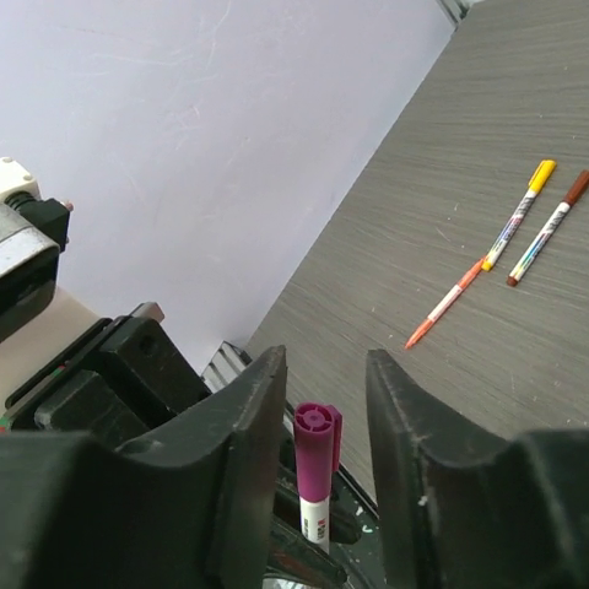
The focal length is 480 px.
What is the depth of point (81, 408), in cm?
16.2
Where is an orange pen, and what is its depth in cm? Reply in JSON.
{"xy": [474, 270], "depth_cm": 53.1}
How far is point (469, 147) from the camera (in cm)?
64.3
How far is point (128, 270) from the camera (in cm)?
73.2
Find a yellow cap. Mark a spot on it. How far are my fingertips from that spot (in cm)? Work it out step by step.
Where the fingertips would meet: at (325, 358), depth ≈ 14.9 cm
Yellow cap: at (547, 166), depth ≈ 52.2 cm
Forward = object depth - fingertip depth = 52.2 - 14.9 = 37.3 cm
Right of the fingertips ≈ 23.7 cm
Down from the fingertips ≈ -16.4 cm
Distance = √(forward² + right² + down²) = √(37.3² + 23.7² + (-16.4)²) = 47.1 cm
